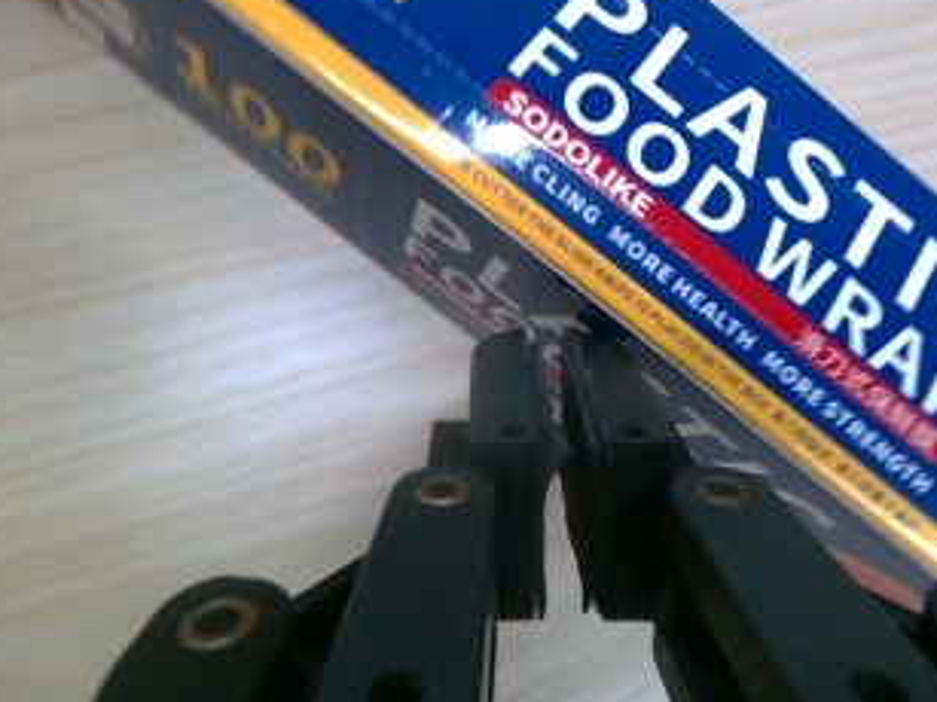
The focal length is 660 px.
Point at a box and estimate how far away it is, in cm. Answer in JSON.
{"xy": [578, 160], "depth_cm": 8.0}
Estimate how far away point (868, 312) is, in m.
0.08
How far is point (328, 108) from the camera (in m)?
0.08
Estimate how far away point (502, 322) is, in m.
0.10
